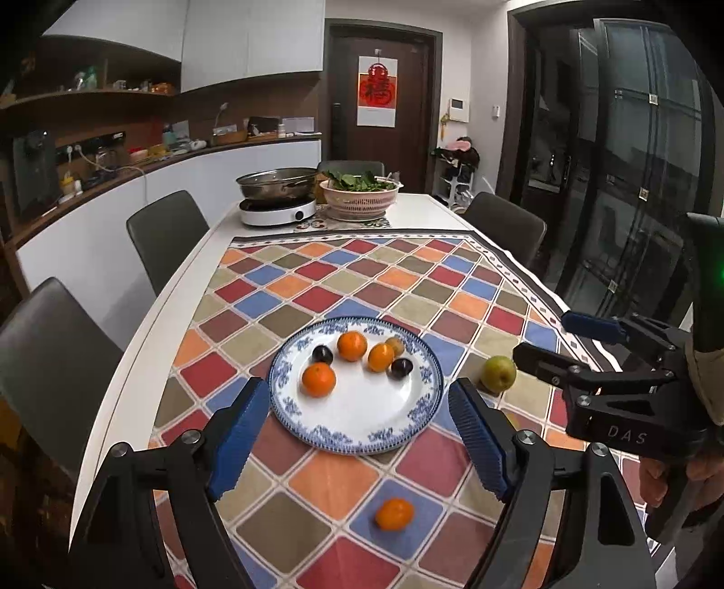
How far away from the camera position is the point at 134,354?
0.35 meters

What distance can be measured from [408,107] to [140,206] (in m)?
2.17

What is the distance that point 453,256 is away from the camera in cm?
65.5

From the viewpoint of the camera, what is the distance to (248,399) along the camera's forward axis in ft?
0.32

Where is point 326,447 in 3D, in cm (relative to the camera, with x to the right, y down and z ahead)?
(-3.3, 14.2, 25.7)

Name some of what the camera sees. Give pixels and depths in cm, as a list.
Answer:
- loose orange (395,515): 19.0 cm
- checked tablecloth (398,281): 54.7 cm
- blue-and-white plate (357,446): 26.1 cm
- cooker (276,216): 74.6 cm
- smaller orange (381,358): 34.6 cm
- green pear (498,374): 31.1 cm

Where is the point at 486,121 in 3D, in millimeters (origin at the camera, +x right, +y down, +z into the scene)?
(993, -1451, 1638)

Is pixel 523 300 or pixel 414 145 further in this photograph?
pixel 414 145

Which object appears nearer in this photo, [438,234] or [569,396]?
[569,396]

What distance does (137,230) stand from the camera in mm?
604

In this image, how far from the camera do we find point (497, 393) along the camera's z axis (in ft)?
1.08

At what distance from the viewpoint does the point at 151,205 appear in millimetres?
672

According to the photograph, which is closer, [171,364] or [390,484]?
[390,484]

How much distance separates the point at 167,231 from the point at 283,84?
1650 mm

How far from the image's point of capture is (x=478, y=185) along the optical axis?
1.97 metres

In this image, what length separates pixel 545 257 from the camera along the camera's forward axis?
1.53m

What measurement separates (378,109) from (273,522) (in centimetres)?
257.9

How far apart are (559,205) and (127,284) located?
2318 mm
